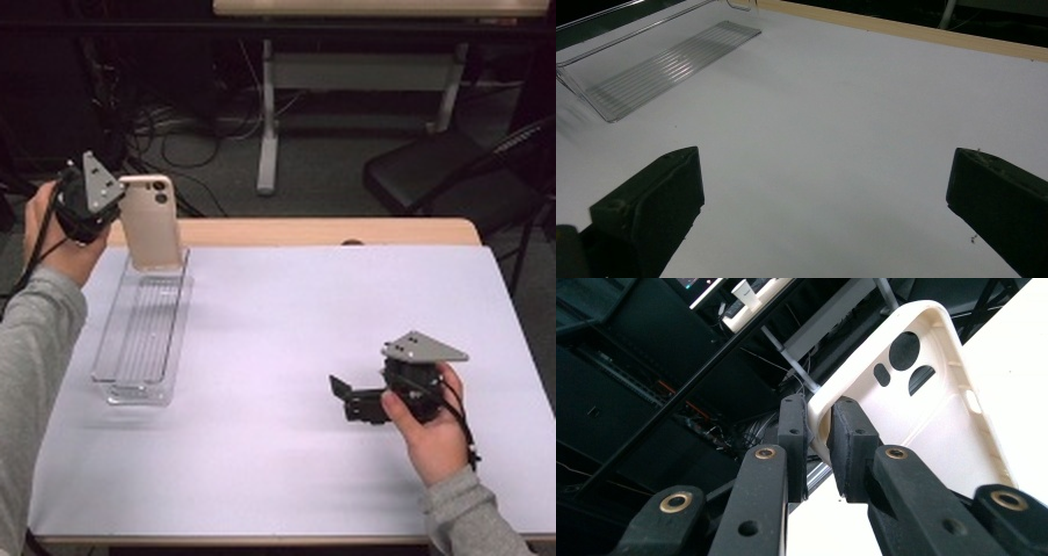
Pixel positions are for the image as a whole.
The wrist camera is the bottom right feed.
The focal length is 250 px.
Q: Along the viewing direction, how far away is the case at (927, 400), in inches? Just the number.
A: 6.3
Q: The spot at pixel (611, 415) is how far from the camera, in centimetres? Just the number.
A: 106.2
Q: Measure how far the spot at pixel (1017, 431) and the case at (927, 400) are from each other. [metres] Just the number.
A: 0.178
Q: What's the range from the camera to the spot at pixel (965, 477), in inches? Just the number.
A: 7.2
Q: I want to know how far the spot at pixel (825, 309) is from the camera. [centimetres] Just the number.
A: 153.9
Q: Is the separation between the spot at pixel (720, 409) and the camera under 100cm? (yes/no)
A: no
